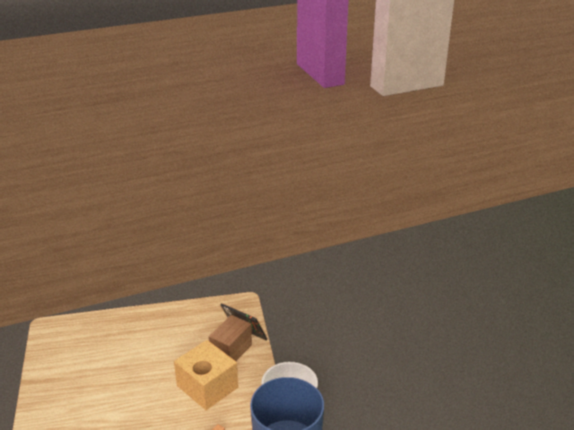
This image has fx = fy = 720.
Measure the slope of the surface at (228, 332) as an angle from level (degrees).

0

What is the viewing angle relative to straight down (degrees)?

57

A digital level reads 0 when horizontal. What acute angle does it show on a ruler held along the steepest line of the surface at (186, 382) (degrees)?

90

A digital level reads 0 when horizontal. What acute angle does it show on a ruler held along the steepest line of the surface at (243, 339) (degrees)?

89

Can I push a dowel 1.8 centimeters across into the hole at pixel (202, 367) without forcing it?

yes

